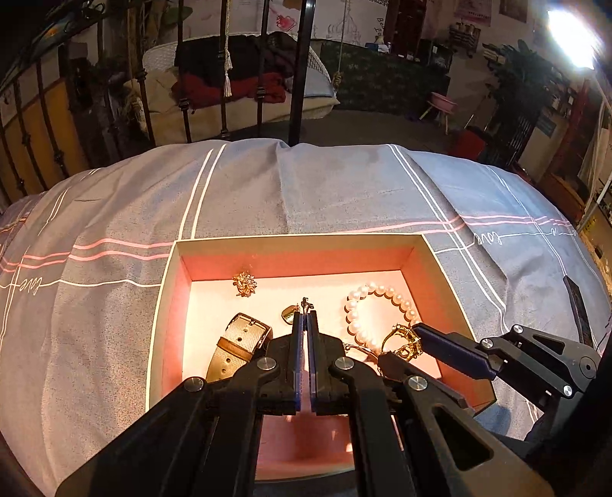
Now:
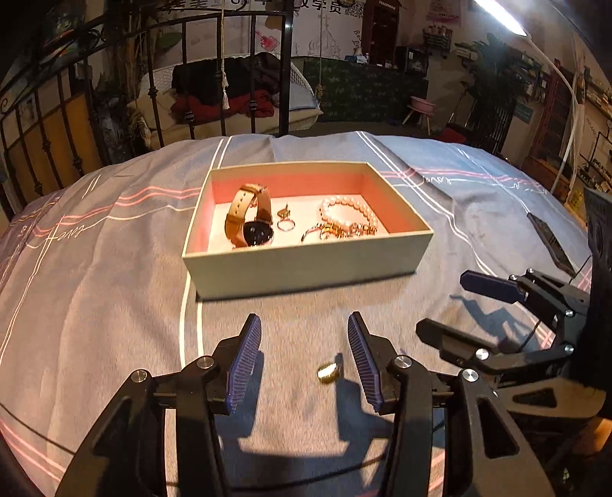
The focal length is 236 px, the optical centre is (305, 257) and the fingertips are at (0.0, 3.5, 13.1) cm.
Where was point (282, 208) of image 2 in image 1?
[291, 304]
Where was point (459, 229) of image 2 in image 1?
[508, 325]
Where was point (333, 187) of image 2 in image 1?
[366, 263]
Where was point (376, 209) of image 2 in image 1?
[418, 298]
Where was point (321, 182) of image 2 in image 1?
[350, 258]
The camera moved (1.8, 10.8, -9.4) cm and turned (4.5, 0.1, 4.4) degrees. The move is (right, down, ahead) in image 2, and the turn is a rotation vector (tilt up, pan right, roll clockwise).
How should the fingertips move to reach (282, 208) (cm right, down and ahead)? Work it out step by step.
In image 1: (291, 304)
Lens distortion: small
Without the rotation = (291, 304) rotated by (-4.5, -0.1, -4.4) degrees = (295, 325)
Disparity in y = 325 - 208 = 117 px
Pixels from centre = 325 - 257 = 68 px
Depth = (focal length * move down - pixels from centre * move ahead) / disparity = (236 * 10.8 - 68 * (-9.4)) / 117 = (2548.8 - (-639.2)) / 117 = 3188 / 117 = 27.2 cm
Right of the camera = (x - centre x) * depth / focal length = (282 - 305) * 27.2 / 236 = -2.7 cm
Down from the camera = (y - centre y) * depth / focal length = (208 - 257) * 27.2 / 236 = -5.6 cm
From the fingertips = (right, down, depth) - fingertips = (-2.7, -5.6, 27.2) - (0.0, 3.5, 13.1) = (-2.7, -9.1, 14.1) cm
If I closed now, would that point be between the fingertips? no
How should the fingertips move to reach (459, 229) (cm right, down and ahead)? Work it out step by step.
In image 1: (508, 325)
Lens distortion: too large to triangulate
Depth ≈ 26.5 cm
Right of the camera ≈ 20.6 cm
Down from the camera ≈ -3.8 cm
From the fingertips = (right, down, depth) - fingertips = (20.6, -3.8, 26.5) - (0.0, 3.5, 13.1) = (20.6, -7.3, 13.4) cm
If I closed now, would that point be between the fingertips? no
